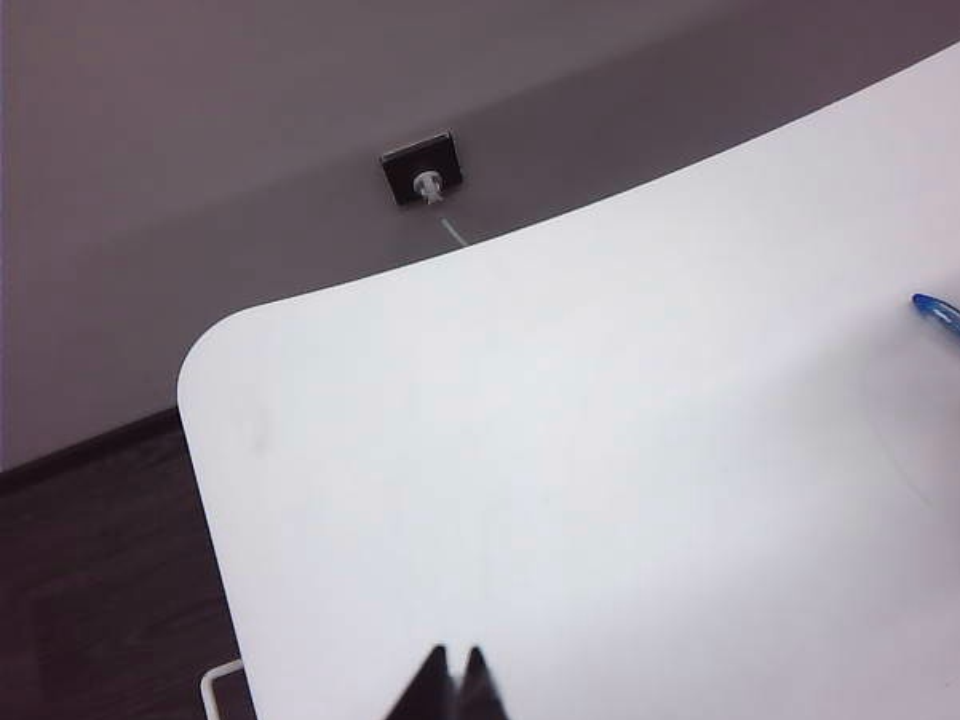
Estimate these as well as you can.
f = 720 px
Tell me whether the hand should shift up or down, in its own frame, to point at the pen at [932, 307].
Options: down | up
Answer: down
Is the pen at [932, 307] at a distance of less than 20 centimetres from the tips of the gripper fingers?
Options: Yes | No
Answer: No
